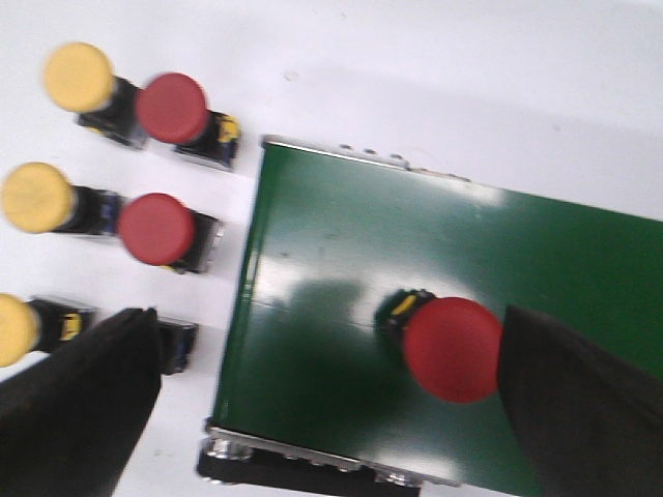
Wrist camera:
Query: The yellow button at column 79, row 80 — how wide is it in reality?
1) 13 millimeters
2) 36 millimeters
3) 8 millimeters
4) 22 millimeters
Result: 2) 36 millimeters
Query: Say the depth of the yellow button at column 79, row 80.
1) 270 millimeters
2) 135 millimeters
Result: 1) 270 millimeters
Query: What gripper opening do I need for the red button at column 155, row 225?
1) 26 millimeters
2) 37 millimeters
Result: 2) 37 millimeters
